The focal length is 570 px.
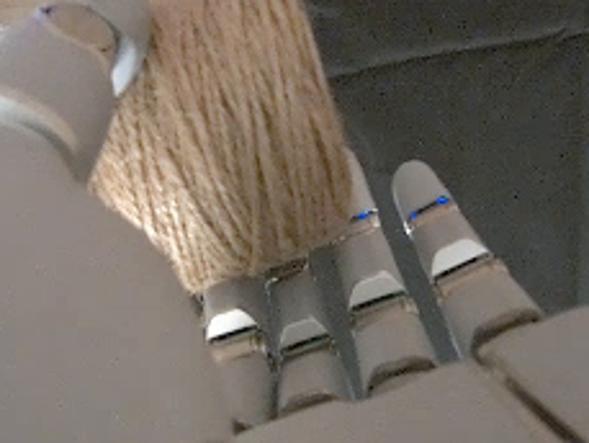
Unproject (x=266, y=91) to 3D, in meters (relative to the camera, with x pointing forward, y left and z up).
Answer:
(0.126, 0.007, 0.025)

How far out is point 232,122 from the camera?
4.94 inches

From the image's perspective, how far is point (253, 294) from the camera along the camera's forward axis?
5.47 inches

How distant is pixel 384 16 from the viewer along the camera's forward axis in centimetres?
56.4

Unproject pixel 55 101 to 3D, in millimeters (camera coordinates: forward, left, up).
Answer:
(79, 34, 16)

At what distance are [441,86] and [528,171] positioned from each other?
0.336 ft

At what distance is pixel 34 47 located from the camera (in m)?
0.087

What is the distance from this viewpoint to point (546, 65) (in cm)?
48.0

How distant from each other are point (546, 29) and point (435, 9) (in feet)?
0.314

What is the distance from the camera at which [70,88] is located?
8.4 cm

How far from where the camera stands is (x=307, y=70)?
12.7 cm

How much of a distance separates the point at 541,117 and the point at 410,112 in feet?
0.353

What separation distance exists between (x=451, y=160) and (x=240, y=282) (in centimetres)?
40.3

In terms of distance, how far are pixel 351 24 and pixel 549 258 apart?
10.77 inches

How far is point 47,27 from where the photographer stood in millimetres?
94

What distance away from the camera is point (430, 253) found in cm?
14.5

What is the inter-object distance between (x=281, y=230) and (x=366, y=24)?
0.478 metres

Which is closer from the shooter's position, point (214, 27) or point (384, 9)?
point (214, 27)

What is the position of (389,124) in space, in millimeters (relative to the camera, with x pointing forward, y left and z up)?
(547, -84, 80)
